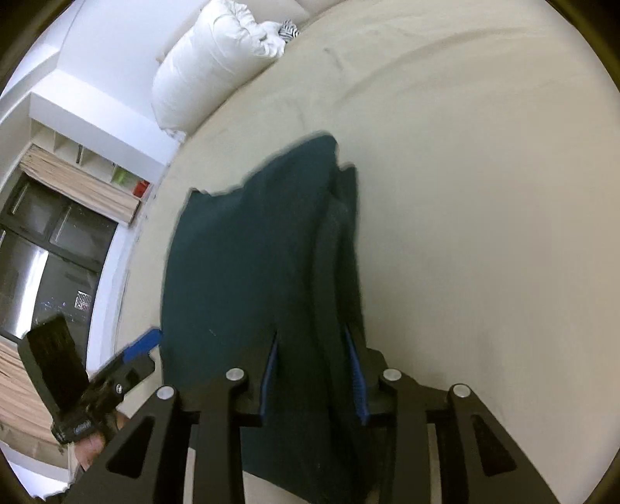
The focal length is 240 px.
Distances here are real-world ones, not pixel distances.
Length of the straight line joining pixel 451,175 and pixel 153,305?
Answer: Around 49.1 centimeters.
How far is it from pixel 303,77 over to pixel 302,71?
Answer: Around 4.4 centimeters.
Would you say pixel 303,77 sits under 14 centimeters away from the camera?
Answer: No.
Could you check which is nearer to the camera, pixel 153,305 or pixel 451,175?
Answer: Pixel 451,175.
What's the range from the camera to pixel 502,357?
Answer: Around 7.7 centimeters.
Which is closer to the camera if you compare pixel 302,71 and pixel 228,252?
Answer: Pixel 228,252.
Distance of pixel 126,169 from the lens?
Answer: Around 144.5 centimeters.
